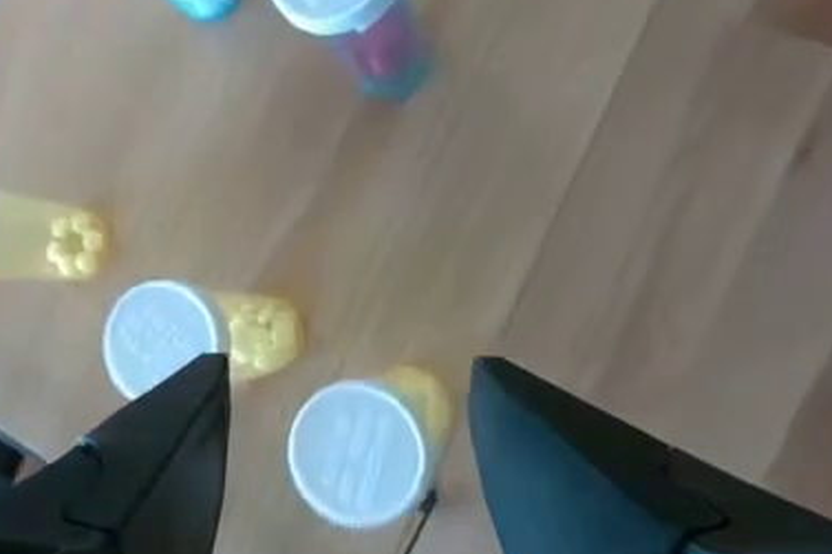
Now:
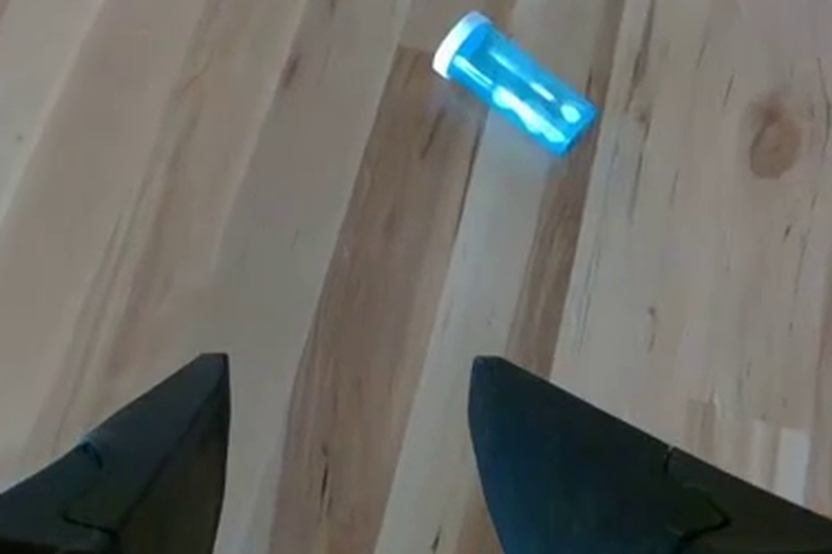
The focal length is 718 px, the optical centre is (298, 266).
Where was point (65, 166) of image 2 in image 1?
[544, 223]
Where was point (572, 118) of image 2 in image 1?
out of view
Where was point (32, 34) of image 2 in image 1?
[513, 71]
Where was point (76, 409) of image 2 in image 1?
hidden
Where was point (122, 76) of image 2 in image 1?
[609, 132]
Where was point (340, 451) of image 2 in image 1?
hidden
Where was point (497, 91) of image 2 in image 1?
out of view
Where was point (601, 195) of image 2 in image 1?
out of view
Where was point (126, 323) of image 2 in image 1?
[598, 389]
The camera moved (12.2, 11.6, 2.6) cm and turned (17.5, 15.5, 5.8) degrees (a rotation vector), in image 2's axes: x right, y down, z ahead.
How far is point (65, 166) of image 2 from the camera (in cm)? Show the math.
Same point in image 1: (544, 223)
Lens distortion: small
With the camera's turn undone = (544, 223) rotated by (-17.5, -15.5, -5.8) degrees = (349, 429)
Shift in x = 349 - 65 = 284 px
Pixels from centre = 349 - 298 = 51 px
Depth = (focal length × move right - pixels from centre × move ahead) / shift = (718 × 12.2 - 51 × 2.6) / 284 = (8759.6 - 132.6) / 284 = 8627 / 284 = 30.4 cm
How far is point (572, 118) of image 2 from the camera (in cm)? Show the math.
Same point in image 1: out of view, so can't triangulate
Depth ≈ 27.3 cm
